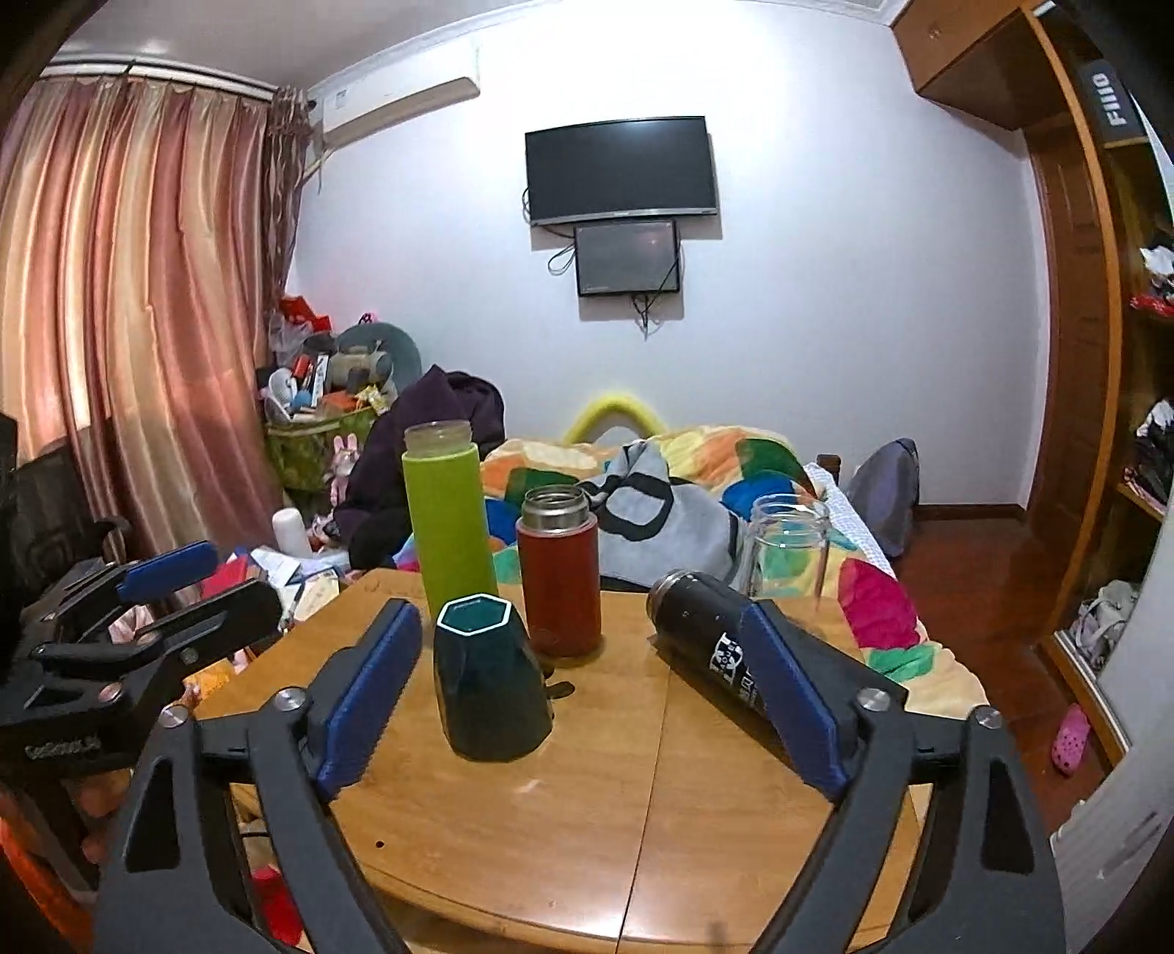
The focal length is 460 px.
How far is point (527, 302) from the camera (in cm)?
178.4
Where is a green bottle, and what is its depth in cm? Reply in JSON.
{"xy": [442, 465], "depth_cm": 32.6}
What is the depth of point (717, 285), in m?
1.592
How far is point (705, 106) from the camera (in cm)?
130.0
